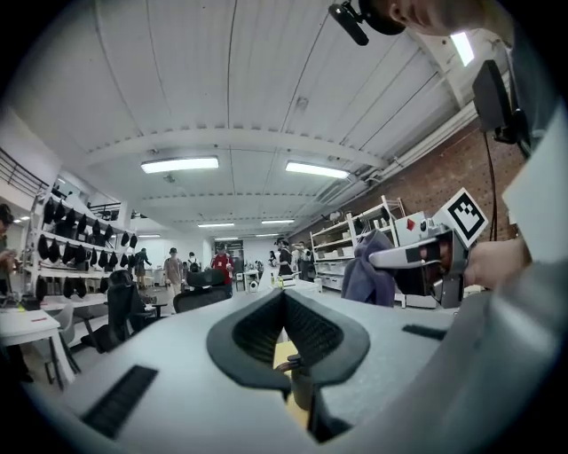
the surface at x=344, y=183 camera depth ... 9.7 feet
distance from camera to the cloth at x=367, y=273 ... 0.6 feet
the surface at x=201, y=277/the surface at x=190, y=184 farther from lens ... the surface at x=190, y=184
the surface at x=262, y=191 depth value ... 11.1 feet
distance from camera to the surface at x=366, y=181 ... 8.9 feet
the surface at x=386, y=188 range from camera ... 8.5 feet
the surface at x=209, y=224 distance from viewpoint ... 14.0 feet
